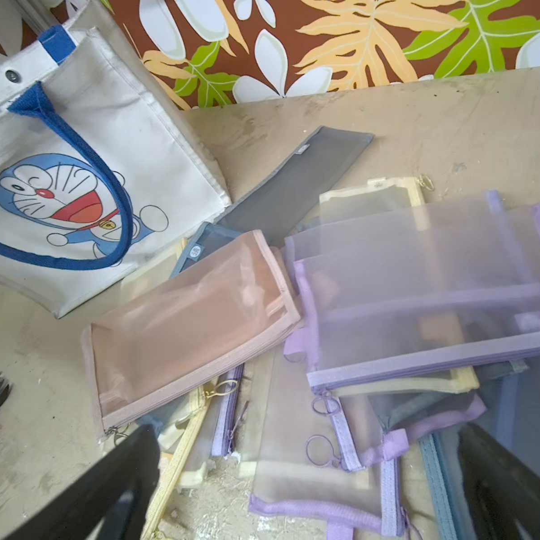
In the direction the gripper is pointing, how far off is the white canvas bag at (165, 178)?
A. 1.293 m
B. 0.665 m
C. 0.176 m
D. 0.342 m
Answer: D
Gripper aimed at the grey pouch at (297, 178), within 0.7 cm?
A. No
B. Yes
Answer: A
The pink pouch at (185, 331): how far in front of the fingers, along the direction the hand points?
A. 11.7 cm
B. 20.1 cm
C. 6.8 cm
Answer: B
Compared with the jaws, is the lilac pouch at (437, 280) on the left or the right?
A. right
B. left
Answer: A
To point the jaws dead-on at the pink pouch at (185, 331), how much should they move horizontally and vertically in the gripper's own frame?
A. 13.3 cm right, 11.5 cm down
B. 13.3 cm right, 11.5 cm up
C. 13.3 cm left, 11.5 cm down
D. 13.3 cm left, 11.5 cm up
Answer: C
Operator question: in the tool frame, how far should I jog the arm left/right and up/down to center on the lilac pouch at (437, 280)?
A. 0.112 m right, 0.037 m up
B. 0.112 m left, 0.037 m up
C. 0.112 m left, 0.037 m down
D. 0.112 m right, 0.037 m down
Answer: D
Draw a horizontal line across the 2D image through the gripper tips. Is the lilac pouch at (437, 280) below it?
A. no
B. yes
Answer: A
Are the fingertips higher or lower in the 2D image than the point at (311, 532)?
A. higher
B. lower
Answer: A
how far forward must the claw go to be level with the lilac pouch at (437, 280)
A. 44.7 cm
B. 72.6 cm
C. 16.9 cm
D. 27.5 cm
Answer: C
